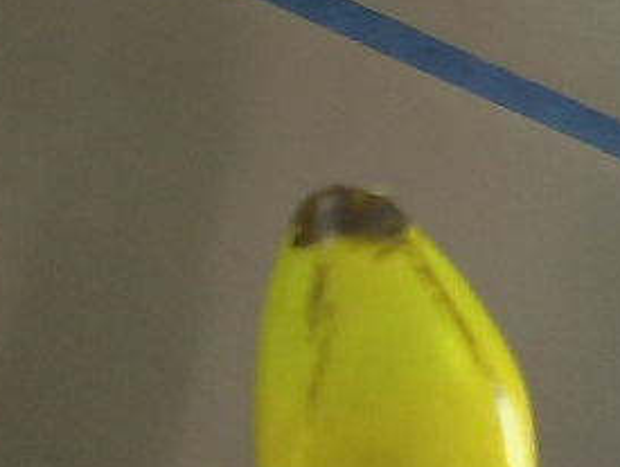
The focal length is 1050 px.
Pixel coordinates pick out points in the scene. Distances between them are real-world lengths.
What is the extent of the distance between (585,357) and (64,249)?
0.467 ft

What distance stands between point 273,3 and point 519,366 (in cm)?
11.8

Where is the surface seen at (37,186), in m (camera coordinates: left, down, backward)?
(0.070, -0.012, -0.269)

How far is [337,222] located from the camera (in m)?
0.16

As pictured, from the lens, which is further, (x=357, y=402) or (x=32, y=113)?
(x=32, y=113)

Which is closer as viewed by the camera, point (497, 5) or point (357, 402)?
point (357, 402)

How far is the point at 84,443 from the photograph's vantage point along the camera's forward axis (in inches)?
10.72

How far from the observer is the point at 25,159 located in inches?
10.59

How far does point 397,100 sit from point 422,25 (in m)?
0.02

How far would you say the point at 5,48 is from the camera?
0.27 meters

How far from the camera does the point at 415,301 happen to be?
15.6 cm

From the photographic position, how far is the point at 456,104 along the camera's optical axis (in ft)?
0.93

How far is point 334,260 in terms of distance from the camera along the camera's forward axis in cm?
15.9

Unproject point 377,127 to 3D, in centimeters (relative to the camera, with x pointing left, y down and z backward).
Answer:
(-1.8, -2.9, -28.1)

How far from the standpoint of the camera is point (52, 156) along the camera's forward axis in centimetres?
27.0

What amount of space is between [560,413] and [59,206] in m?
0.14

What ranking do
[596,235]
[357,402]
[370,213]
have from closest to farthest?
[357,402], [370,213], [596,235]

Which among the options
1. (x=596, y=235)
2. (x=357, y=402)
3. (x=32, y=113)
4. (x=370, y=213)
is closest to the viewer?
(x=357, y=402)

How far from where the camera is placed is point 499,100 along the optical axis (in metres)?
0.28

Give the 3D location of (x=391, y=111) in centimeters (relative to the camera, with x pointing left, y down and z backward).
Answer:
(-2.2, -3.3, -28.1)

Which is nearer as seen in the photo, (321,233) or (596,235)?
(321,233)

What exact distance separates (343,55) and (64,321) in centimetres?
10.0

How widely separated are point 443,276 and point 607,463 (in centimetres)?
14.7
